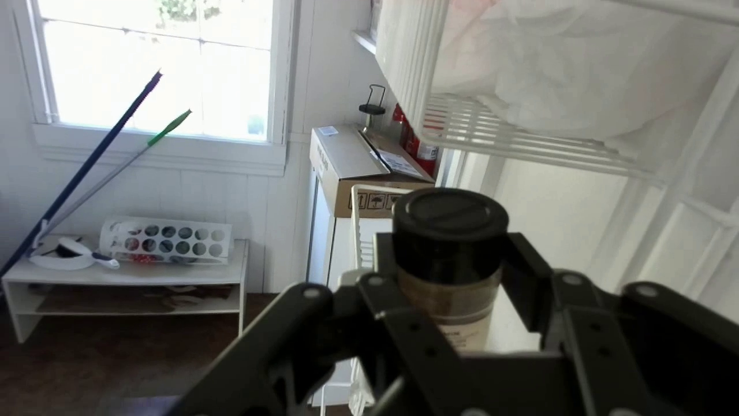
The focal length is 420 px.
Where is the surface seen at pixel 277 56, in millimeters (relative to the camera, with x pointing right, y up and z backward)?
(-317, 518, -1416)

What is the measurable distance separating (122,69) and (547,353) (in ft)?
5.312

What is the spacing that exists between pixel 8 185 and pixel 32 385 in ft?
2.246

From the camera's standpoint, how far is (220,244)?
1.566 meters

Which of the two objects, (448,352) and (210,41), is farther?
(210,41)

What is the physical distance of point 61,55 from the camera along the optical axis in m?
1.337

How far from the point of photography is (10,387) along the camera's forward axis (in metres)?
1.351

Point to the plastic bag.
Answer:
(582, 70)

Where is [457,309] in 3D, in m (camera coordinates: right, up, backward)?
(0.033, -0.038, -0.163)

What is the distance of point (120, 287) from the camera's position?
1.591 meters

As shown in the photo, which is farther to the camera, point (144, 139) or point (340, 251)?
point (144, 139)

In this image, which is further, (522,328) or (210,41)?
(210,41)

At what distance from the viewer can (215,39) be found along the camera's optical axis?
1385 millimetres

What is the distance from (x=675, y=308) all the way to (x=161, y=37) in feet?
5.150

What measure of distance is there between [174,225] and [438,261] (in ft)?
5.225

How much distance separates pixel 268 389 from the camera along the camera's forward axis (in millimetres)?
86

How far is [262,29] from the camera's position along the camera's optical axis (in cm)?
139.1

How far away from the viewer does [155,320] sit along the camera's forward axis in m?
1.685
